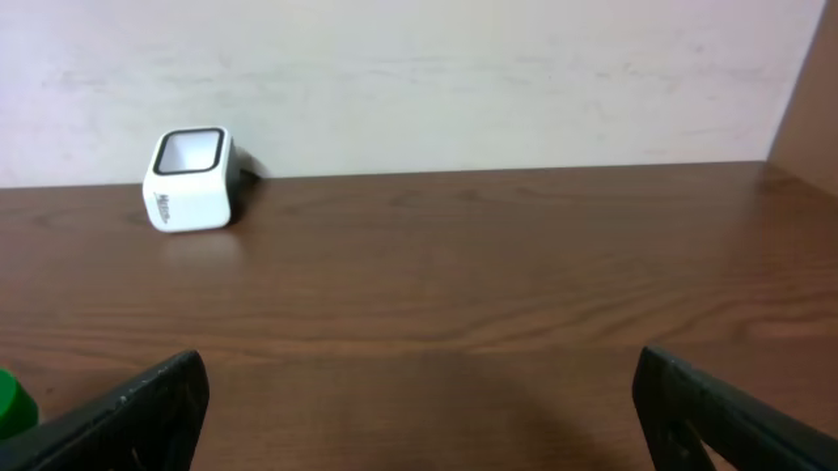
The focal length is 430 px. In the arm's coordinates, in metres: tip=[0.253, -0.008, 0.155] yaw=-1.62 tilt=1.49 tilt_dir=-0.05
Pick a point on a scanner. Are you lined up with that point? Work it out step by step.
Scanner: pixel (193, 179)
Where the gripper would land if it went straight down: below the picture
Error right in the picture: about -0.246 m
Error up in the picture: about 0.358 m
Picture right, in the arm's axes = (cos(yaw), sin(yaw)) = (cos(-1.62), sin(-1.62)) = (-0.049, -0.999)
Picture up, in the arm's axes = (-sin(yaw), cos(yaw)) = (0.999, -0.049)
Move = error right * picture right + error up * picture up = -0.246 * (-0.049, -0.999) + 0.358 * (0.999, -0.049) = (0.370, 0.228) m
New position = tip + move = (0.253, -0.008) + (0.370, 0.228) = (0.623, 0.220) m
Length of the move = sqrt(0.370^2 + 0.228^2) = 0.435 m
Lined up (within 0.02 m)? 0.435 >= 0.02, so no
